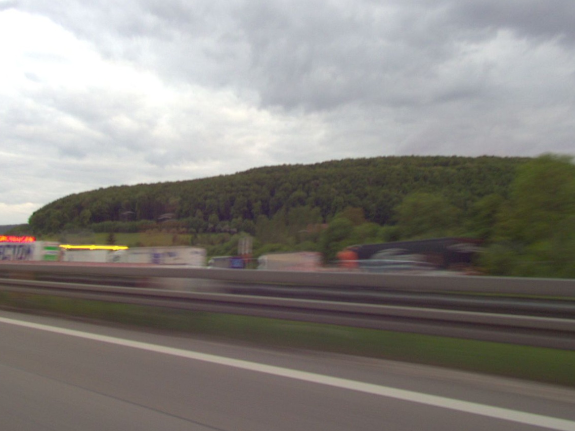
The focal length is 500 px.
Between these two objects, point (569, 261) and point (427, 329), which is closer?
point (427, 329)

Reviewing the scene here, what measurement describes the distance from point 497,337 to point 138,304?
6.25 metres

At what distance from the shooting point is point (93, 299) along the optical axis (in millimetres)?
10216

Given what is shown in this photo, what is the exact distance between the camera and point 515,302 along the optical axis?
8.97 meters

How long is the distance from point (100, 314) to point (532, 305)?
8648 mm

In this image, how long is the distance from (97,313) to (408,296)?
677 centimetres

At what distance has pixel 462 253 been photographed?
132 feet

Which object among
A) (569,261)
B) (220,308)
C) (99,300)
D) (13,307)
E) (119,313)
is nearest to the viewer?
(220,308)

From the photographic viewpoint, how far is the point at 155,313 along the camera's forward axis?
1106 centimetres

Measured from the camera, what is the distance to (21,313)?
11313 mm

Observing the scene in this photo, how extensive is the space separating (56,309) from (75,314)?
915 mm

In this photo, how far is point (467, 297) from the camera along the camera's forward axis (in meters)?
9.44

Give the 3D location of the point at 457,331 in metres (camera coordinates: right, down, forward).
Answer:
(1.95, 1.33, 6.16)

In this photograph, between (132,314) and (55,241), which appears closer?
(132,314)

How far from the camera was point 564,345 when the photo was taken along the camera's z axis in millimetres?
5616

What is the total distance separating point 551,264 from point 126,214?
5929 centimetres

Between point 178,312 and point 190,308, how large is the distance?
210 centimetres

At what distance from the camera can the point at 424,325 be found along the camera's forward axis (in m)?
6.42

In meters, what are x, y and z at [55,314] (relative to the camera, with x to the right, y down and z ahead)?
(-5.68, 2.34, 11.61)

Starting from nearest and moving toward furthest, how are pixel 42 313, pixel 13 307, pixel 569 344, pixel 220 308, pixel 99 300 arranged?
pixel 569 344 → pixel 220 308 → pixel 99 300 → pixel 42 313 → pixel 13 307

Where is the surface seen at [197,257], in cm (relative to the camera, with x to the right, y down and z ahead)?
(-1182, 533, 6499)

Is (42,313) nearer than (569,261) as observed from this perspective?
Yes

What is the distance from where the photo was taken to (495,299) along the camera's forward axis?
916cm
